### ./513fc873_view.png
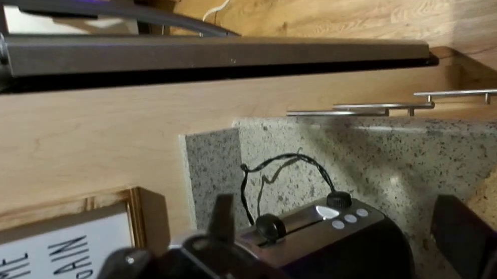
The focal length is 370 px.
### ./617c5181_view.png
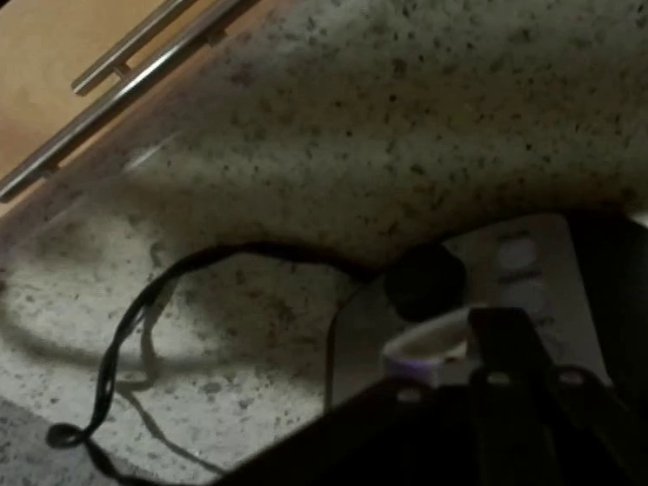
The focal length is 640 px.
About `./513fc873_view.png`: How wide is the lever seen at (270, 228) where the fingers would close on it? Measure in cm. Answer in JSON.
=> {"value_cm": 2.9}
